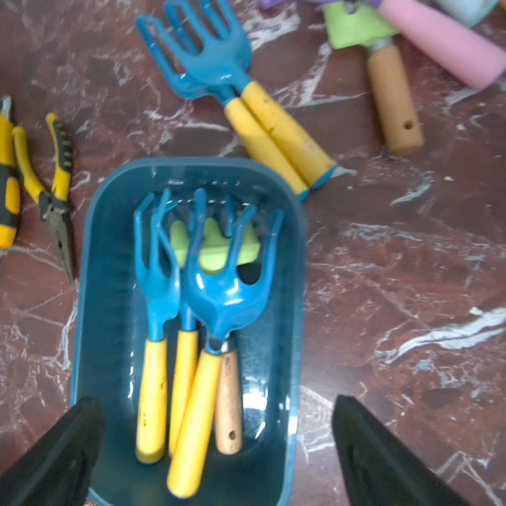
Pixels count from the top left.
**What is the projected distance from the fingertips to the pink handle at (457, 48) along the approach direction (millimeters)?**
198 millimeters

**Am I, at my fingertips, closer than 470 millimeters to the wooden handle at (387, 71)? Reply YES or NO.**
YES

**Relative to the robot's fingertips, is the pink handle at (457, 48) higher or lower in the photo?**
Higher

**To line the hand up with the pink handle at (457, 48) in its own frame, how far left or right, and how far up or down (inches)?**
Right: 7.2 inches, up: 4.7 inches

